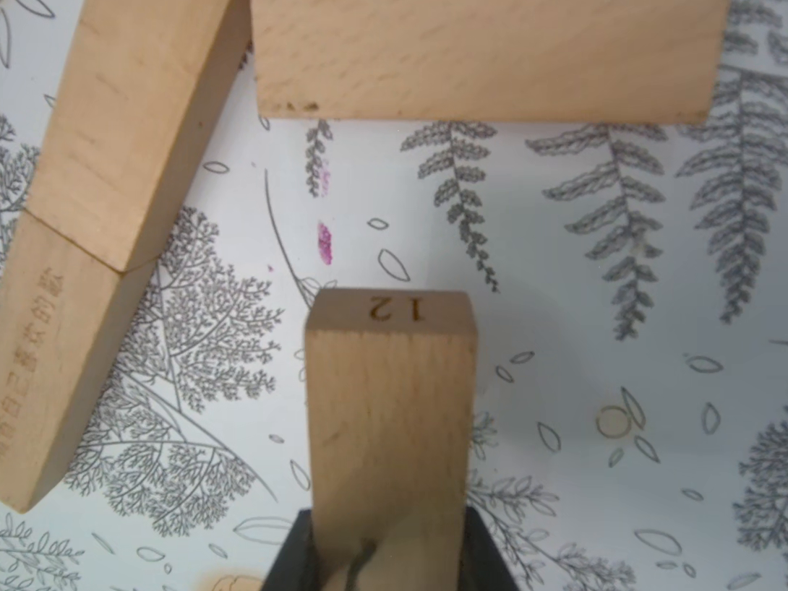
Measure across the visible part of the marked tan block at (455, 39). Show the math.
Real span ~ 7.5 cm
Opposite edges: (255, 46), (722, 30)
Span in pixels = sqrt((722 - 255)**2 + (46 - 30)**2) = 467 px
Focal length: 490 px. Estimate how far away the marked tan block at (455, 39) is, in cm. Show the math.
Distance from the camera = focal length * real span / span in pixels = 490 * 7.5 / 467 = 7.9 cm
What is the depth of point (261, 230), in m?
0.109
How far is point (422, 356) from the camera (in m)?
0.071
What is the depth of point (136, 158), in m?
0.094
